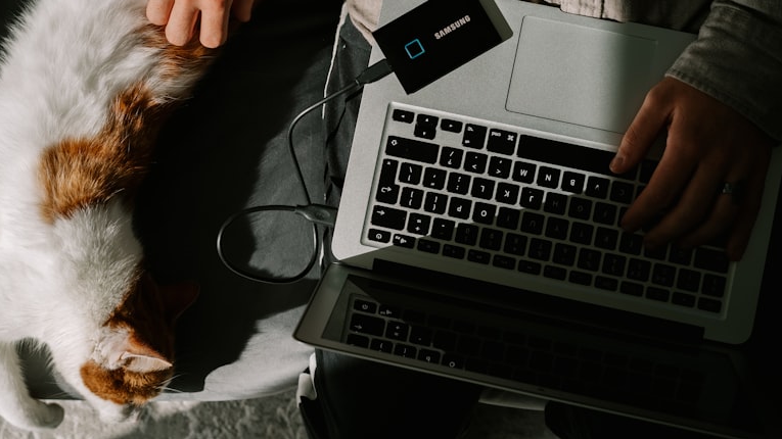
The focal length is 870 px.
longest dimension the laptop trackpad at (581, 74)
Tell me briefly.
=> 10.5cm, roughly.
